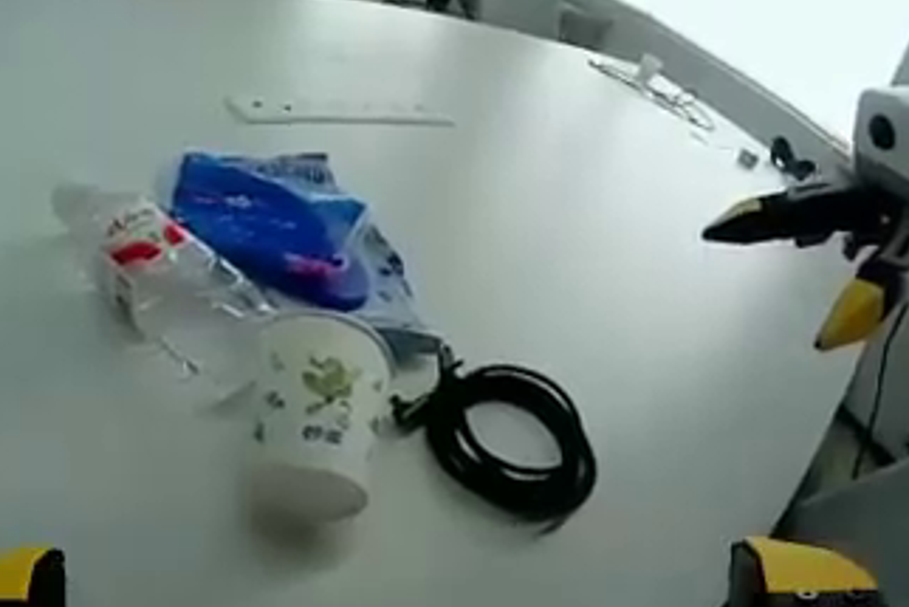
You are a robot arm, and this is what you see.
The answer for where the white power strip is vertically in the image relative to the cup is up.
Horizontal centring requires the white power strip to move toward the right.
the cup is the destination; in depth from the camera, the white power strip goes closer
